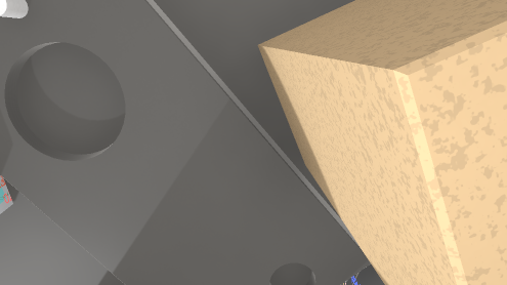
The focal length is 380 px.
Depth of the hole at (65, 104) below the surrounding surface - 9 millimeters
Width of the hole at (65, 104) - 46 millimeters
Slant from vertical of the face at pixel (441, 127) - 90°
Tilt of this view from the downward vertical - 16°
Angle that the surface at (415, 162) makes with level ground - 90°
